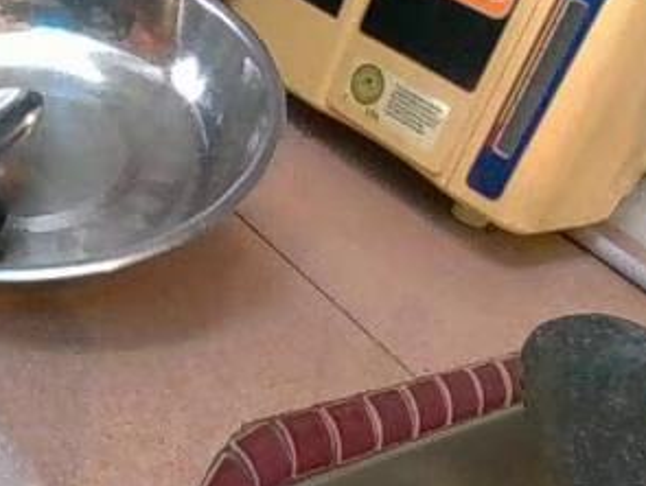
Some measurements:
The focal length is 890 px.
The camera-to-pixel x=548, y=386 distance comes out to 10.0 cm.
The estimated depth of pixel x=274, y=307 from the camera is 30.9 cm.
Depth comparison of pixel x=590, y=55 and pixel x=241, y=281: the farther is pixel x=590, y=55.
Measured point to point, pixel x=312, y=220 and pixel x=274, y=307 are 7.9 cm apart.
